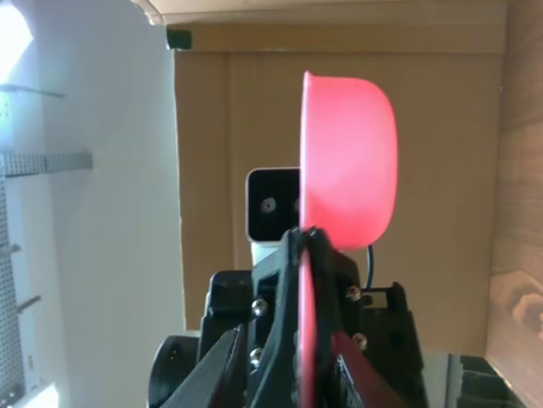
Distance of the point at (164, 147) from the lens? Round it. 256 cm.
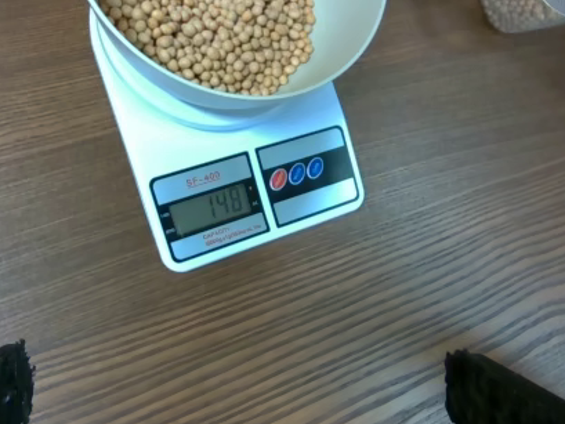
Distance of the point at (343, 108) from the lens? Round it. 35 cm.
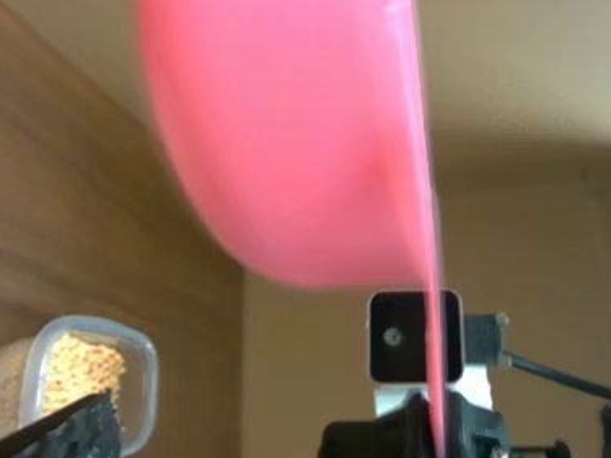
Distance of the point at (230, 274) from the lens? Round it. 95 cm.
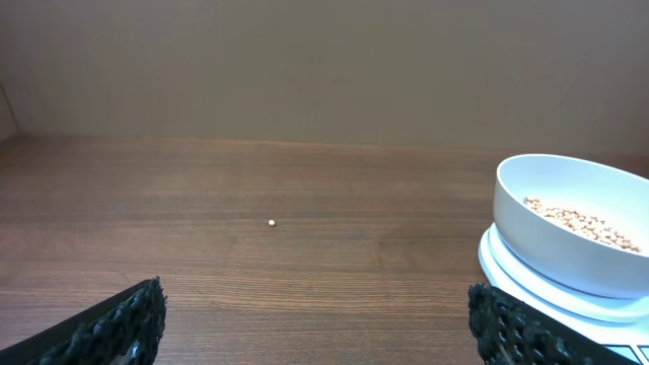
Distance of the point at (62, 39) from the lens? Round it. 52 cm.
